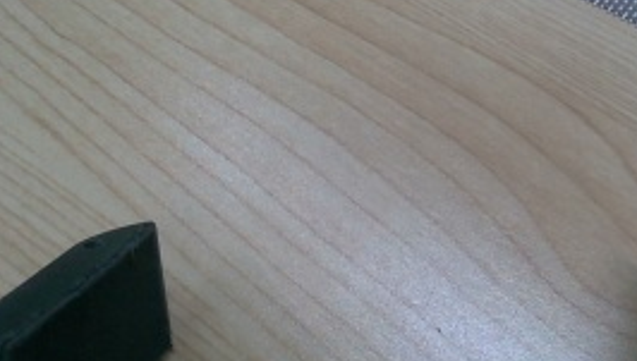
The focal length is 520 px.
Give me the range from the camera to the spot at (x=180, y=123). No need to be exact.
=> 12 cm
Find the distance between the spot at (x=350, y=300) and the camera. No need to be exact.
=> 10 cm
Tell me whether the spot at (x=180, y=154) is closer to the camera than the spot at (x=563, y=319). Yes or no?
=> no
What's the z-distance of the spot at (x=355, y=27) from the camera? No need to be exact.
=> 13 cm
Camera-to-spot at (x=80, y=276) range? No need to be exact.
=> 7 cm
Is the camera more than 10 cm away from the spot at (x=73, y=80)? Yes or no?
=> yes
